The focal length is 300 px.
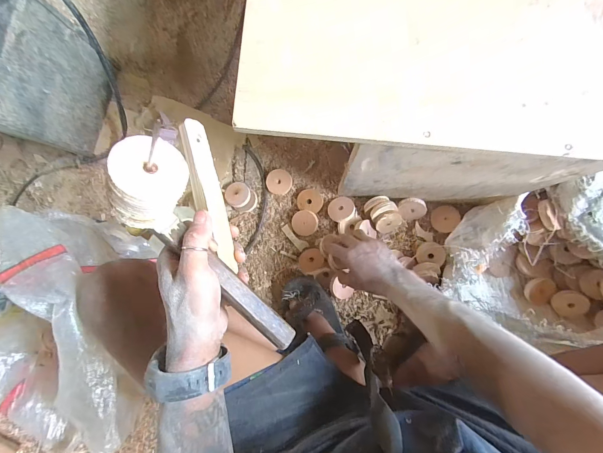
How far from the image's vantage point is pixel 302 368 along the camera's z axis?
40.7 cm

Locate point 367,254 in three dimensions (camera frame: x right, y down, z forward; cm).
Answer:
(10.4, 4.5, 47.8)

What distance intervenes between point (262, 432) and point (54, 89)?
0.69m

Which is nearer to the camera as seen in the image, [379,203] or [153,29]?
[379,203]

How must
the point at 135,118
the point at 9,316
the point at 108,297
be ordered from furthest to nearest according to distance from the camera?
the point at 135,118 → the point at 9,316 → the point at 108,297

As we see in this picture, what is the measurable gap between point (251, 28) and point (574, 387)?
0.45m

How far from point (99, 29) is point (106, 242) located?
0.59 metres

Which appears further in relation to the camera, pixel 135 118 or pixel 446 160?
pixel 135 118

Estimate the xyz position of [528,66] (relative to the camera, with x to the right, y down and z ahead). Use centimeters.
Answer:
(23.1, -16.3, 30.7)

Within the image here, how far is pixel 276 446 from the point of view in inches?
14.46

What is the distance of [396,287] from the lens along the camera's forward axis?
1.399ft

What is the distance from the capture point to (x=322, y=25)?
319 millimetres

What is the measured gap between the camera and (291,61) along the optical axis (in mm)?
315

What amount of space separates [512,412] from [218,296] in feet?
0.95

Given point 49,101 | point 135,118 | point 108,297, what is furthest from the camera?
point 135,118

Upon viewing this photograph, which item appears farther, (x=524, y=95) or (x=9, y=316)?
(x=9, y=316)

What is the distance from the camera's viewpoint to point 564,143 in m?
0.30

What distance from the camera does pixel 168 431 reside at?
0.793ft

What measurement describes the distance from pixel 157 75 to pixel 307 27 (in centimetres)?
54.2

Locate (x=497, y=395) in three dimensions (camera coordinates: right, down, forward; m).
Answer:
(0.191, 0.165, 0.293)

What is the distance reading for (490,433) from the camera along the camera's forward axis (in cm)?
35.4

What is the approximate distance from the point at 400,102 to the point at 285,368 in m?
0.35

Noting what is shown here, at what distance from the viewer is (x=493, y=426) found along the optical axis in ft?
1.18
